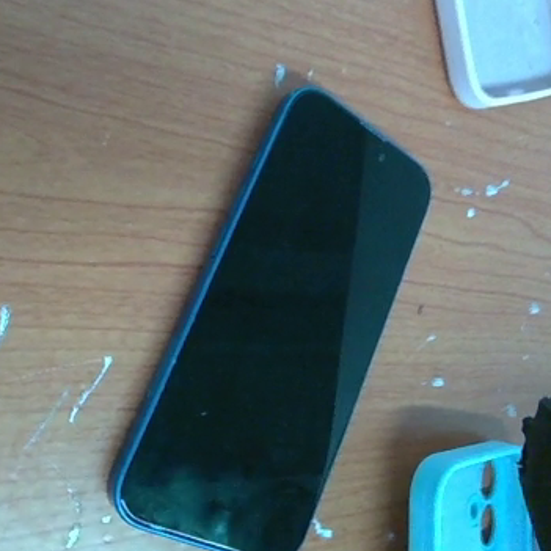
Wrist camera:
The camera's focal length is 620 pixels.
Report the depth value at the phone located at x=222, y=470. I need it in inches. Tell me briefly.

Relative to the camera, the phone located at x=222, y=470 sits at a depth of 7.3 in.

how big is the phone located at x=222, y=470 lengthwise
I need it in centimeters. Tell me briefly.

Measured end to end, the phone located at x=222, y=470 is approximately 14.6 cm.

